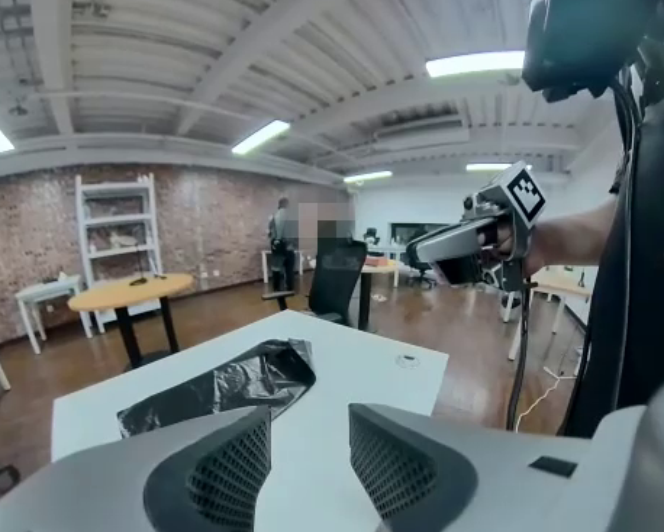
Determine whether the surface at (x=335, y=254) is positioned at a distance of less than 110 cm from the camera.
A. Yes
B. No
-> B
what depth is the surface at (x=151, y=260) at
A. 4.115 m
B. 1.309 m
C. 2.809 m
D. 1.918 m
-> C
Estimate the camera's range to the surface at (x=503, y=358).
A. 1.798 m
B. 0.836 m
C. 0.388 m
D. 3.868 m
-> A
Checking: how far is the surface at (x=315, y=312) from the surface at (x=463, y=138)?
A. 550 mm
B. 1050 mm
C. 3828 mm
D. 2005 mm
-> C
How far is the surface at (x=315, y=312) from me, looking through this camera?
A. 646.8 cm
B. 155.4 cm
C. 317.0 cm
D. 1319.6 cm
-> B
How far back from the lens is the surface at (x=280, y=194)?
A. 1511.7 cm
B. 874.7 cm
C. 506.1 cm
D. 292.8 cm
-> C
